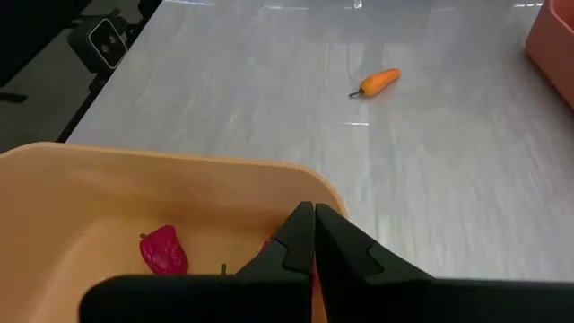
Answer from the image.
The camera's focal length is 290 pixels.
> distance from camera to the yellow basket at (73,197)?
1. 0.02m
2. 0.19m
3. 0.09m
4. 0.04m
2
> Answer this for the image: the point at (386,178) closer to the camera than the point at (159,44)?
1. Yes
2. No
1
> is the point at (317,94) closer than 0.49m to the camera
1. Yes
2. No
1
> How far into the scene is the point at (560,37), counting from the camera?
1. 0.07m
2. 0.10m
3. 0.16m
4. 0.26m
4
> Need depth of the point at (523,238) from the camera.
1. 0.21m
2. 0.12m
1
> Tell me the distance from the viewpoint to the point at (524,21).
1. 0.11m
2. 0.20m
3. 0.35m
3
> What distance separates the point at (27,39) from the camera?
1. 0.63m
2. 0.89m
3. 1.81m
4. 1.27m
3
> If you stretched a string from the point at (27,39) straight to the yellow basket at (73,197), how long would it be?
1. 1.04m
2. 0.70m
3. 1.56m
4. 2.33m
4
